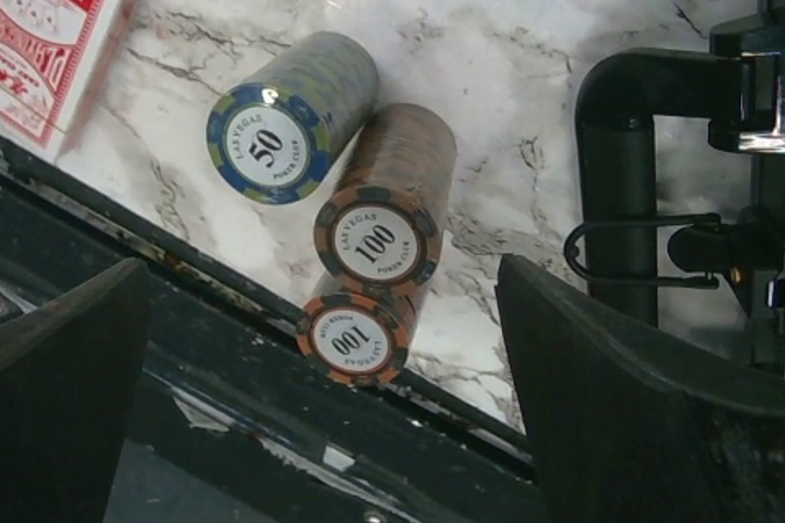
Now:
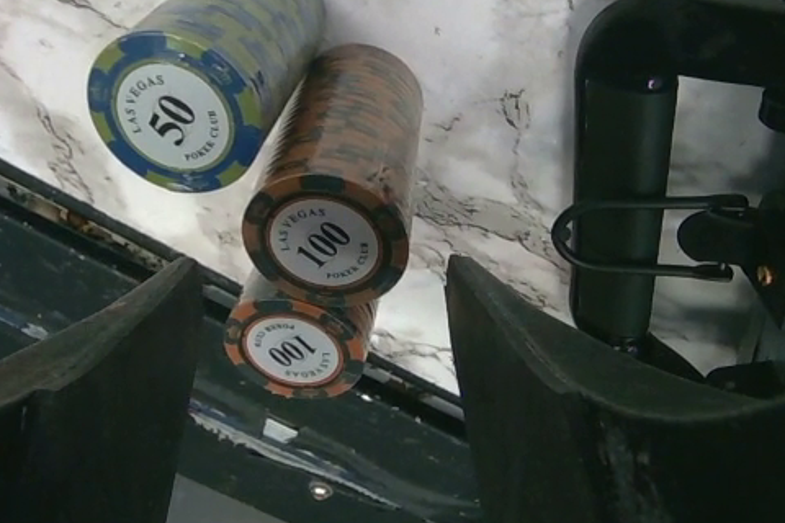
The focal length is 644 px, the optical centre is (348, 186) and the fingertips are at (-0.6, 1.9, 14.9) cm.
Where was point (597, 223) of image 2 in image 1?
[602, 240]
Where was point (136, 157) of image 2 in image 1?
[238, 177]
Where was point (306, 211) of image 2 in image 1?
[362, 216]
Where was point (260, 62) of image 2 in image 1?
[330, 107]
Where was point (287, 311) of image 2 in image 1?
[346, 304]
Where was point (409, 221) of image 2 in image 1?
[441, 227]
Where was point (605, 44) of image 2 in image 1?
[593, 95]
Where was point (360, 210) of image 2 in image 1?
[402, 214]
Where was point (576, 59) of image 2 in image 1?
[575, 109]
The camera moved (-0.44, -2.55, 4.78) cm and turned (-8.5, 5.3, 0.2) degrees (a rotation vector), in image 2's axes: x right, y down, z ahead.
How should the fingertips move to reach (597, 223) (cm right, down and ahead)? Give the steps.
In image 1: (602, 240)
Lens distortion: small
With the camera's turn undone = (602, 240) rotated by (8.5, -5.3, -0.2) degrees = (535, 143)
Shift in y = 143 - 223 = -80 px
Pixels from centre = 143 - 186 = -43 px
Depth = (focal length * move down - pixels from centre * move ahead) / shift = (644 * (-2.55) - (-43) * 4.78) / (-80) = (-1642.2 - (-205.54)) / (-80) = -1436.66 / (-80) = 18.0 cm
Right of the camera = (x - centre x) * depth / focal length = (597 - 348) * 18.0 / 644 = 7.0 cm
Down from the camera = (y - centre y) * depth / focal length = (223 - 186) * 18.0 / 644 = 1.0 cm
Offset = (right, down, depth) - fingertips = (7.0, 1.0, 18.0) - (-0.6, 1.9, 14.9) = (7.6, -0.9, 3.1) cm
Is that point where the fingertips would close? no
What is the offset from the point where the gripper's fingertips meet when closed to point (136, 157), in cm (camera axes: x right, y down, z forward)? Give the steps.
In image 1: (238, 177)
Lens distortion: small
With the camera's turn undone = (238, 177) rotated by (8.5, -5.3, -0.2) degrees = (173, 80)
Shift in y = 80 - 157 = -77 px
Pixels from centre = 80 - 186 = -106 px
Depth = (focal length * move down - pixels from centre * move ahead) / shift = (644 * (-2.55) - (-106) * 4.78) / (-77) = (-1642.2 - (-506.68)) / (-77) = -1135.52 / (-77) = 14.7 cm
Right of the camera = (x - centre x) * depth / focal length = (136 - 348) * 14.7 / 644 = -4.8 cm
Down from the camera = (y - centre y) * depth / focal length = (157 - 186) * 14.7 / 644 = -0.7 cm
Offset = (right, down, depth) - fingertips = (-4.8, -0.7, 14.7) - (-0.6, 1.9, 14.9) = (-4.2, -2.6, -0.2) cm
Is that point where the fingertips would close? no
